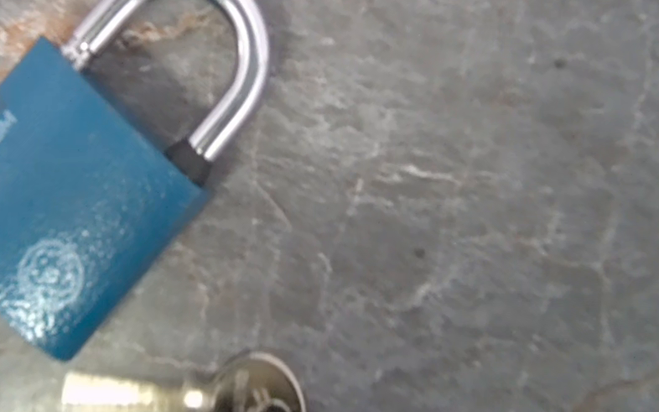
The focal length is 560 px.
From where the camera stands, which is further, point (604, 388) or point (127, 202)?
point (604, 388)

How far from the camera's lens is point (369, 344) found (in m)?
0.10

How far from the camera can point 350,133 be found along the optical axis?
0.10 m

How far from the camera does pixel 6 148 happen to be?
0.08 meters

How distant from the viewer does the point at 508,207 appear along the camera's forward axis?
104 millimetres

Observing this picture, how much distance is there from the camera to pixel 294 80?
0.10 m

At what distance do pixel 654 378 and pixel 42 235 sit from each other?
104 millimetres

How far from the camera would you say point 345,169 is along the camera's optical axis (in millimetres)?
102

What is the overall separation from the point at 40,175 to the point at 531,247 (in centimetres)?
8.3

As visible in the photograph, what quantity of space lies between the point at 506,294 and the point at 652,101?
4.0 cm

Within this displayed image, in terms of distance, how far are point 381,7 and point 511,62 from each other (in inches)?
0.96

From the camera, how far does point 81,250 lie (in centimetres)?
8.5

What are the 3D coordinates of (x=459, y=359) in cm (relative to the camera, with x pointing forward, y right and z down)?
(10.5, 2.1, 2.4)

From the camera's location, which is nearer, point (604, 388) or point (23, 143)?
point (23, 143)

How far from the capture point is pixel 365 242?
103 millimetres

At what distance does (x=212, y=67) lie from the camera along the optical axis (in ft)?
0.33

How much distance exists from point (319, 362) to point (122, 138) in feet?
0.16

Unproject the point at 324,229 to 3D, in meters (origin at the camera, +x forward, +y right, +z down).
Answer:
(0.102, -0.001, 0.003)

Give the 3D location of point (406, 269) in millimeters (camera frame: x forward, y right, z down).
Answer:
(103, 13, 10)
